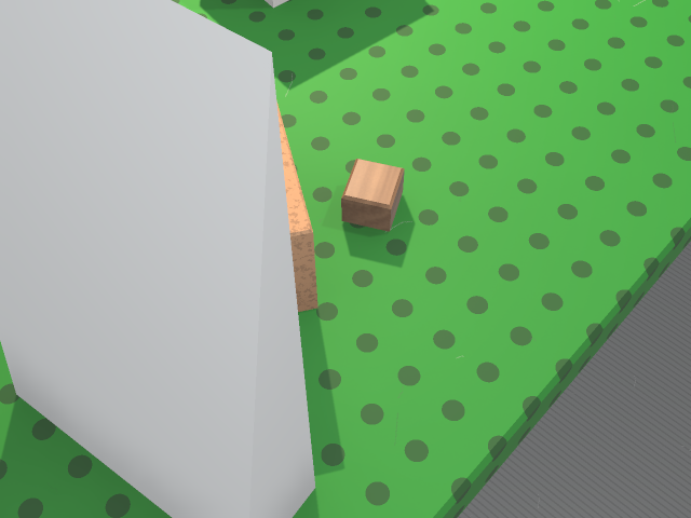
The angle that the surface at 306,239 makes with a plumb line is 1 degree.
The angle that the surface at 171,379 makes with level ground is 79 degrees.
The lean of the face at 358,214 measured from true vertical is 0 degrees.
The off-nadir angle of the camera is 35 degrees.
